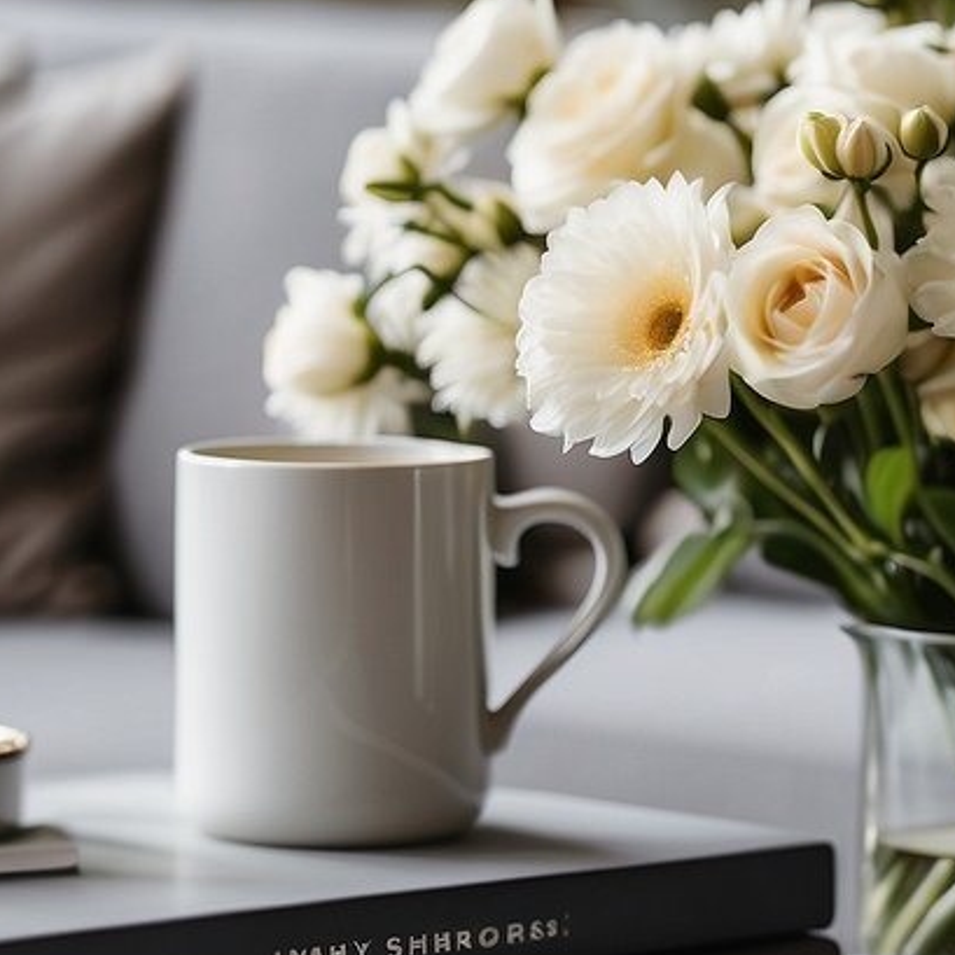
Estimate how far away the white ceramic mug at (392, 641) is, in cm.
186.8
